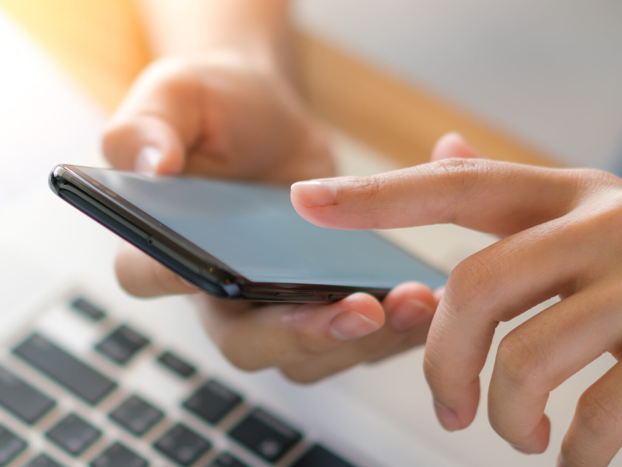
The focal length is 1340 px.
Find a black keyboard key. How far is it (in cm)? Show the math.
Pixel: (65, 368)
Edges: (22, 342), (107, 394)
Size in pixels = sqrt((107 - 22)^2 + (394 - 342)^2) = 100 px
Physical size: about 3.2 cm
Distance = focal length * physical size / size in pixels = 1340 * 3.2 / 100 = 42.9 cm
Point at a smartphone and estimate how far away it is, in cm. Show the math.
Pixel: (238, 237)
Edges: (50, 184), (442, 284)
Size in pixels = sqrt((442 - 50)^2 + (284 - 184)^2) = 405 px
Physical size: about 11.3 cm
Distance = focal length * physical size / size in pixels = 1340 * 11.3 / 405 = 37.4 cm
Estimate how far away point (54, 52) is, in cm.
58.3
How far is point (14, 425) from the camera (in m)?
0.41
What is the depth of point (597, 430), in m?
0.36
